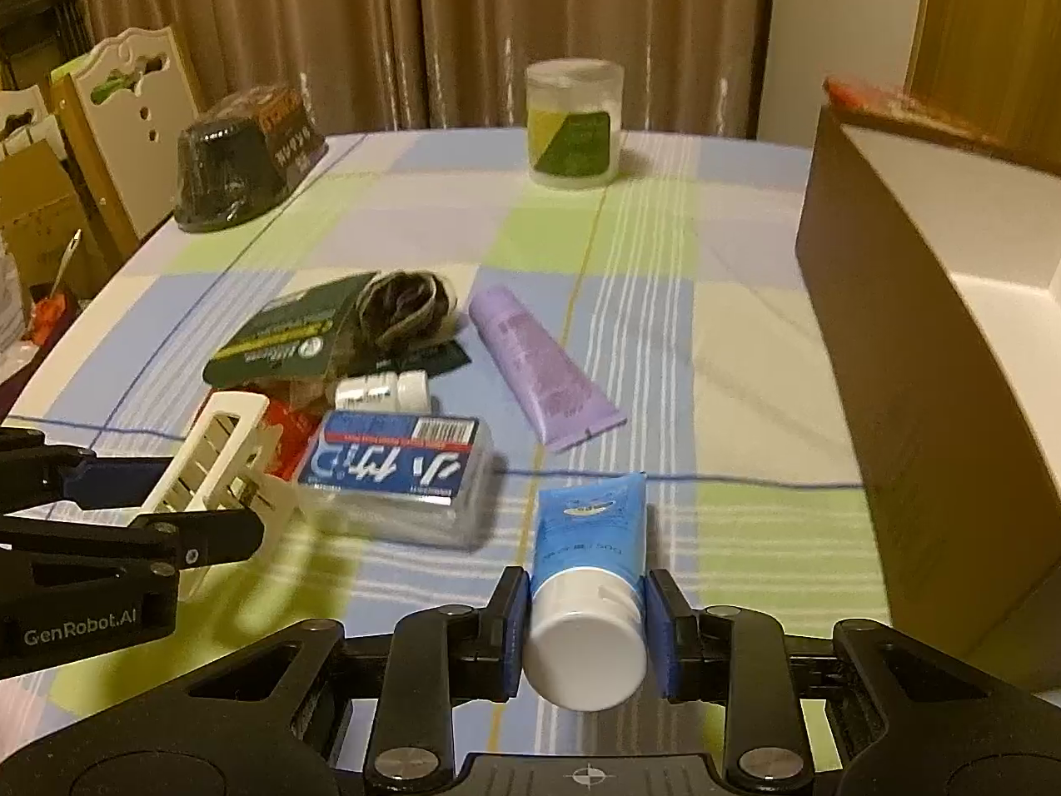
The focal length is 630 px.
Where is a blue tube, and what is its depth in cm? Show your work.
Location: (590, 567)
Endpoints: (532, 591), (643, 592)
Apparent span = sqrt((643 - 532)**2 + (592 - 591)**2) = 111 px
Real span ~ 2.4 cm
Depth = focal length * real span / apparent span = 630 * 2.4 / 111 = 13.6 cm
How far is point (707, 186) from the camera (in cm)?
50.8
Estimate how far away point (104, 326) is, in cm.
38.3
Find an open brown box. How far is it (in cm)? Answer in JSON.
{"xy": [965, 392], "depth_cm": 18.4}
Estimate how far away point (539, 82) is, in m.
0.443
